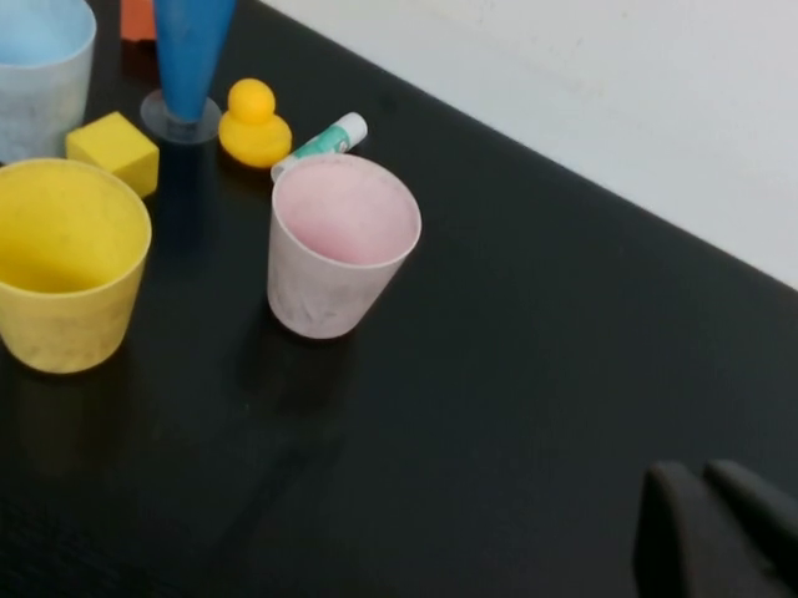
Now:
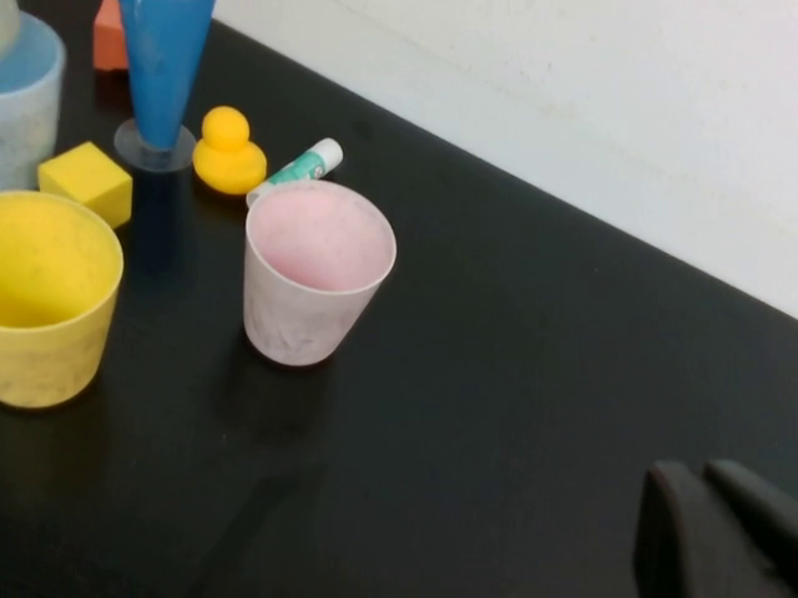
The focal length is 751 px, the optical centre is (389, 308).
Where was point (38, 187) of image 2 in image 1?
[66, 155]
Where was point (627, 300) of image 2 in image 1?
[652, 282]
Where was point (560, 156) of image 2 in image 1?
[587, 134]
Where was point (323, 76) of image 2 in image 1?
[349, 50]
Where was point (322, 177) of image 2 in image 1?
[347, 151]
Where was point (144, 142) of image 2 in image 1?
[170, 114]
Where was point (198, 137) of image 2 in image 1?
[224, 109]
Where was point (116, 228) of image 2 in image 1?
[144, 198]
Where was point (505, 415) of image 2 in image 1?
[525, 393]
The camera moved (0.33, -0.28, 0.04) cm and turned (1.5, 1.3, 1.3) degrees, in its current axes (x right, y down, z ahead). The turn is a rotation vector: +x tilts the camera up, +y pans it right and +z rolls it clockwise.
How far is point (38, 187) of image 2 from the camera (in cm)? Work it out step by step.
In image 1: (66, 155)
Lens distortion: small
With the camera's turn undone = (66, 155) rotated by (-1.5, -1.3, -1.3) degrees = (44, 182)
Parallax in x = 44 - 38 = 6 px, too small to triangulate
Depth ≈ 47.2 cm
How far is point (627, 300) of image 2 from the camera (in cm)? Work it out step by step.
In image 1: (652, 282)
Lens distortion: small
With the camera's turn undone = (652, 282) rotated by (-1.5, -1.3, -1.3) degrees = (632, 296)
Parallax in x = 632 - 627 = 5 px, too small to triangulate
Depth ≈ 60.5 cm
